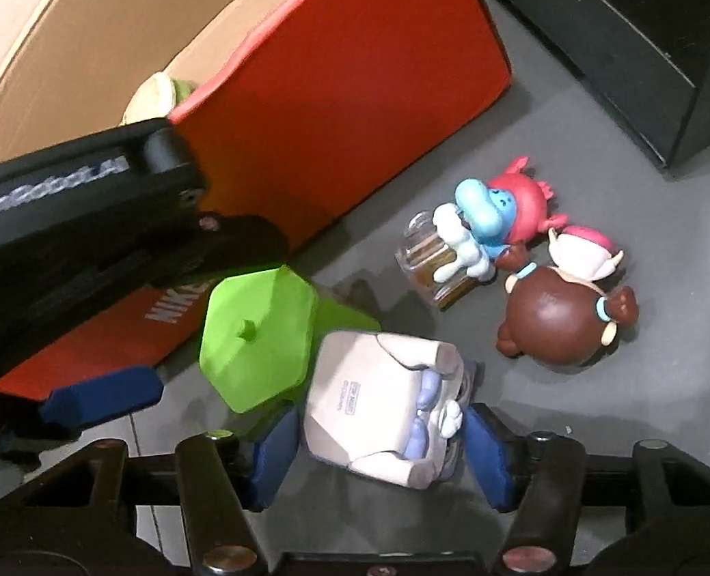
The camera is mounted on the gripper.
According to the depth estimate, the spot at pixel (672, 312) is 5.2 inches from the camera.
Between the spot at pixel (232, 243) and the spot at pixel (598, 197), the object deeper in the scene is the spot at pixel (598, 197).
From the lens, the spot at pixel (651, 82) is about 5.6 inches away.
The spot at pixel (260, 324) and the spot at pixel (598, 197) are 4.7 inches apart.
